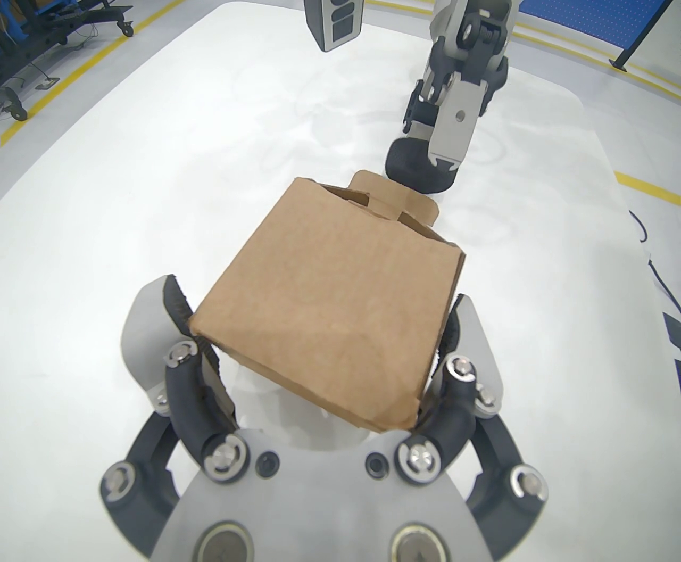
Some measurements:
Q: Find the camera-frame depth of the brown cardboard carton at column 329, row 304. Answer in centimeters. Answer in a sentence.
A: Measured from the camera, the brown cardboard carton at column 329, row 304 is 9.1 cm away.
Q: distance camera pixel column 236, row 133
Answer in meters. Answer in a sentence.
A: The z-distance from the camera to pixel column 236, row 133 is 0.243 m.
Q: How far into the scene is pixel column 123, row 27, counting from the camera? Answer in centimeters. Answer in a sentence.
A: The z-distance from the camera to pixel column 123, row 27 is 151.3 cm.
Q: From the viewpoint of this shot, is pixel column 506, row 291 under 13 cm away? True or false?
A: False.
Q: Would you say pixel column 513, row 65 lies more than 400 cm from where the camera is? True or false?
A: False.
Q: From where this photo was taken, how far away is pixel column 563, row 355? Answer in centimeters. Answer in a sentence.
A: Pixel column 563, row 355 appears at a camera distance of 17.6 cm.
